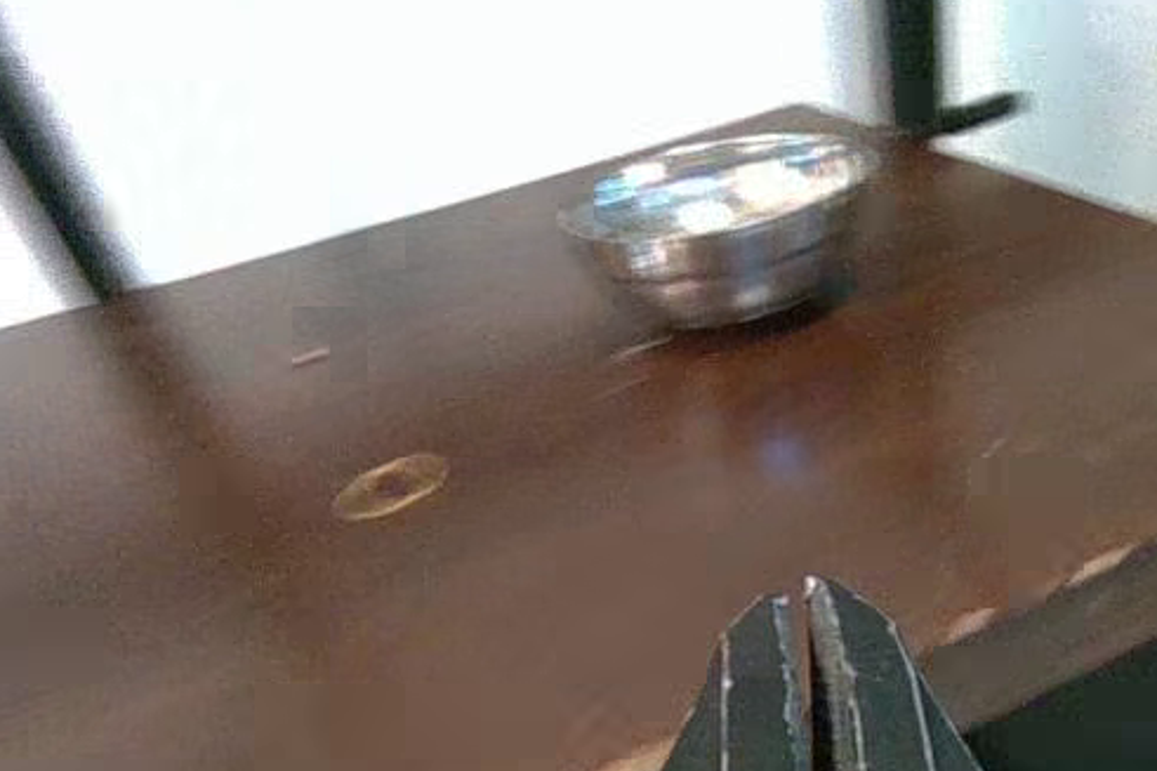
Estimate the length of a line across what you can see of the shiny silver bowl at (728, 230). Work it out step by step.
Actual span ≈ 13.0 cm
Opposite edges: (592, 251), (853, 212)
Apparent span = √((853 - 592)² + (251 - 212)²) = 264 px
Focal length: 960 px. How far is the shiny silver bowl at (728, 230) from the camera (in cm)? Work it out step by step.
Depth = focal length · actual span / apparent span = 960 · 13.0 / 264 = 47.3 cm
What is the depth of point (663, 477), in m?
0.407
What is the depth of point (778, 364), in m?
0.467
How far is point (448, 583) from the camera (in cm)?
37.3
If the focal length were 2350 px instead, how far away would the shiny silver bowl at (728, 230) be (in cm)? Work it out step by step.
Depth = focal length · actual span / apparent span = 2350 · 13.0 / 264 = 115.7 cm
